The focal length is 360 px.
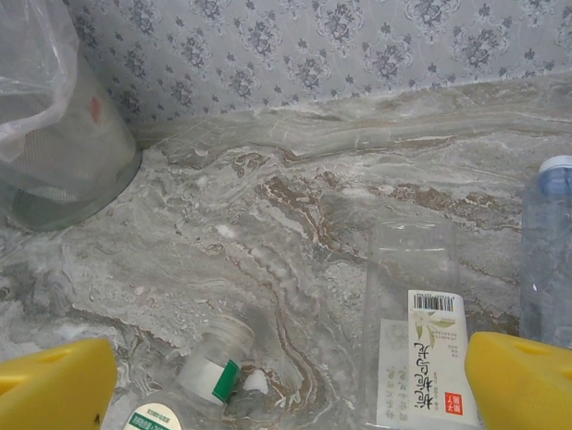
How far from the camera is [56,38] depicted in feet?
1.260

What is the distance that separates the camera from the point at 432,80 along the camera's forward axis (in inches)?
20.12

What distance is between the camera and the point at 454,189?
0.368 meters

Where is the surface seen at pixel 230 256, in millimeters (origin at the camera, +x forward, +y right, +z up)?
(391, -60, -45)

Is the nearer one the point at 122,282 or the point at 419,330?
the point at 419,330

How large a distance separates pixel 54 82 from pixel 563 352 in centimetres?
47.0

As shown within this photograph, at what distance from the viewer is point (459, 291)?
0.971 ft

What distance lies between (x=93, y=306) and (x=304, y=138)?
331 mm

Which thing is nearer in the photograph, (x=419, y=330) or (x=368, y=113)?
(x=419, y=330)

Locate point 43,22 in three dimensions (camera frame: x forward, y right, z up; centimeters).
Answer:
(37.5, -25.3, 20.1)

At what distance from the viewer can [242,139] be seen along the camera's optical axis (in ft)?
1.770

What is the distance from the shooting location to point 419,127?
17.59 inches

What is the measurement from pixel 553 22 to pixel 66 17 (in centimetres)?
56.5

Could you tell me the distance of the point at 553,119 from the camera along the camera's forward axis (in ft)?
1.290

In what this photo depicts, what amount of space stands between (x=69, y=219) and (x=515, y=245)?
1.773ft

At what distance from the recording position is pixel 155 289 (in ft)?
1.279

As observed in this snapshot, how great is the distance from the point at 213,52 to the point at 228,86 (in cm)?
5.8

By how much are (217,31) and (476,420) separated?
54.8 cm

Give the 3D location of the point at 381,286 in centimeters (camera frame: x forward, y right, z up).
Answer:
(31.8, 8.5, -6.3)

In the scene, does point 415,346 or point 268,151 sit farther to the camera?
point 268,151

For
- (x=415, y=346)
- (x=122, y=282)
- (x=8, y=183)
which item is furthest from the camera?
(x=8, y=183)

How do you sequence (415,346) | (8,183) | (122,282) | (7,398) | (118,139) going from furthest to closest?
1. (118,139)
2. (8,183)
3. (122,282)
4. (415,346)
5. (7,398)

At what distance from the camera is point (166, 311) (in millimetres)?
366
